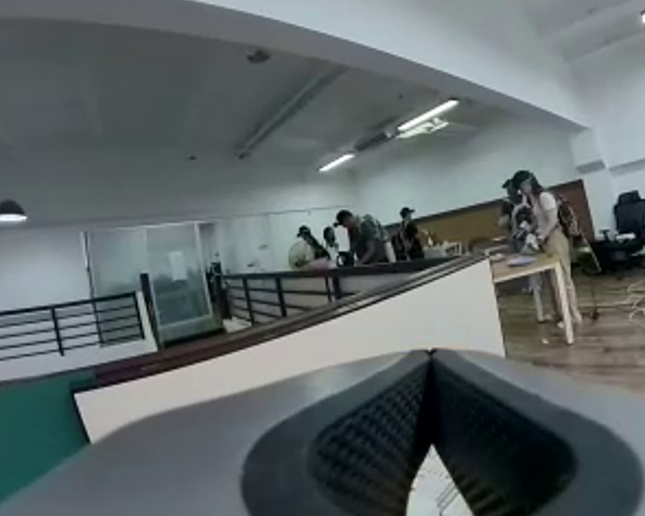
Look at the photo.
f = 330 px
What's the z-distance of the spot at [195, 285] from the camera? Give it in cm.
757.5
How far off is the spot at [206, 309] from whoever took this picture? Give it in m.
7.636
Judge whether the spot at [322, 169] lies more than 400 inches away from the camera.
no
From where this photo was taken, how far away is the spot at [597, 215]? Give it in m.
3.794
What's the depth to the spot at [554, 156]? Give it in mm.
4044
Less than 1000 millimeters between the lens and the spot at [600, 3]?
no
